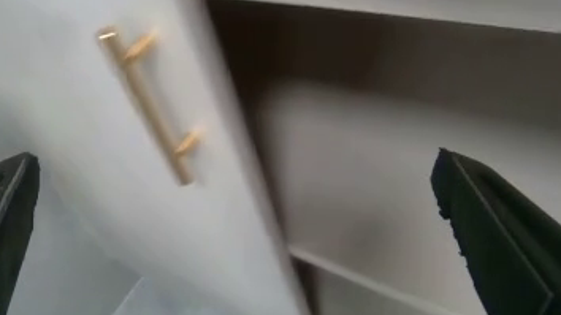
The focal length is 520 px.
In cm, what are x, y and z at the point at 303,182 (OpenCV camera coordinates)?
(2.2, 2.6, 54.4)

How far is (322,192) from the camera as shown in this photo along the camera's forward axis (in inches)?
20.92

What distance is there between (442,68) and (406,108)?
0.238 feet

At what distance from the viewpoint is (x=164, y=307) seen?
0.966m

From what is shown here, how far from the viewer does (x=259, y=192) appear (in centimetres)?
42.8

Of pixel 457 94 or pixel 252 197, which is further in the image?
pixel 457 94

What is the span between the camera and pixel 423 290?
1.449 ft

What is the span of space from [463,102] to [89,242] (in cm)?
65.1

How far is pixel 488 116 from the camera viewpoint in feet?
1.844

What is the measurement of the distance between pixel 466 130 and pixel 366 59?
0.494ft

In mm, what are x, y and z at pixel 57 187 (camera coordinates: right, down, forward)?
(-356, 47, 788)

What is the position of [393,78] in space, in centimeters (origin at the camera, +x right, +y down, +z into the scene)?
(12.7, -9.1, 62.9)

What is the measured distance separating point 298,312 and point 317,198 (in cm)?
14.9

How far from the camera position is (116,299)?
987 mm

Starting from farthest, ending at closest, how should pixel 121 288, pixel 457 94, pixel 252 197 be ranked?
pixel 121 288 → pixel 457 94 → pixel 252 197

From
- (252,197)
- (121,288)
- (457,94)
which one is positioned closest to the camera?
(252,197)

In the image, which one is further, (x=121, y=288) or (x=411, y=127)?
(x=121, y=288)

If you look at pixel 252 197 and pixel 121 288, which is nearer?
pixel 252 197

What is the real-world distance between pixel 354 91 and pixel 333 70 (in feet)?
0.129

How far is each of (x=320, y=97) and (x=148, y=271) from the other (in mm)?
453

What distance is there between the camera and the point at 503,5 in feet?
0.622

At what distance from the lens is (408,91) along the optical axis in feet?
2.006

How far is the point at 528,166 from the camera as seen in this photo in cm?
50.7
